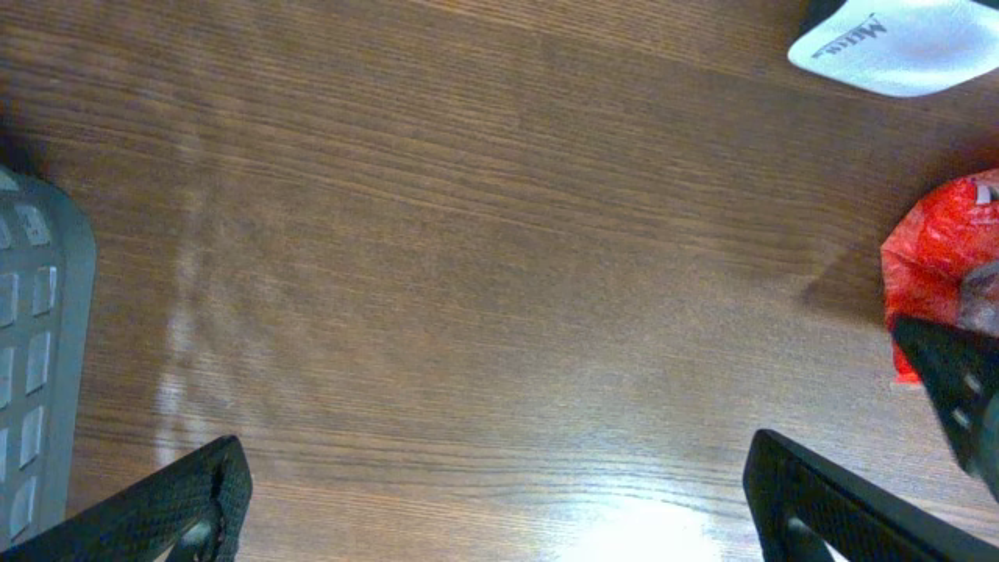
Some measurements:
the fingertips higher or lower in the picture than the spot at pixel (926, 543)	higher
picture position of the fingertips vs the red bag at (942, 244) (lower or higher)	lower
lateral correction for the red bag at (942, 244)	right
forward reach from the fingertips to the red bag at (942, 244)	20 centimetres
